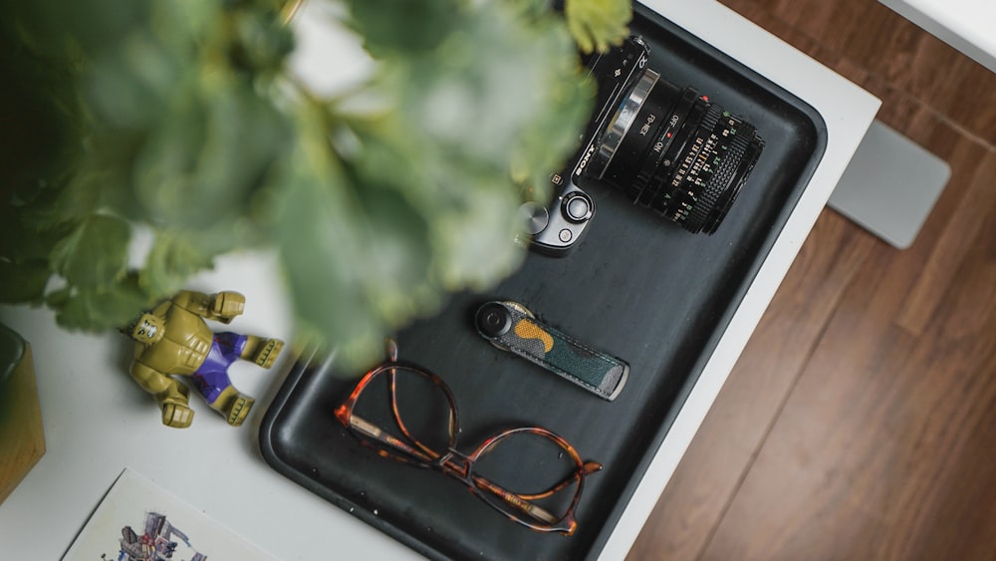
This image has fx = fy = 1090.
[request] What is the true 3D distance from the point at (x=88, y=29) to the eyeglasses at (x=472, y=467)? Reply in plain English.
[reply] The eyeglasses at (x=472, y=467) lie at a distance from the point at (x=88, y=29) of about 0.343 m.
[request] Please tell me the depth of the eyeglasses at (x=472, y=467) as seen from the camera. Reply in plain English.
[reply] The picture puts the eyeglasses at (x=472, y=467) at a depth of 0.592 m.
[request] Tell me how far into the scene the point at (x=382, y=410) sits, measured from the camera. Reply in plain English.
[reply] Looking through the camera, the point at (x=382, y=410) is about 0.596 m away.
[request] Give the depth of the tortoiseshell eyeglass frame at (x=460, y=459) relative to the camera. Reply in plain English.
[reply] The tortoiseshell eyeglass frame at (x=460, y=459) has a depth from the camera of 0.587 m.
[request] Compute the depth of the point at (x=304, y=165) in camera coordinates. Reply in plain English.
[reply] In camera coordinates, the point at (x=304, y=165) has a depth of 0.318 m.
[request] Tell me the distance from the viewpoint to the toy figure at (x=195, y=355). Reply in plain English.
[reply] The toy figure at (x=195, y=355) has a depth from the camera of 0.543 m.
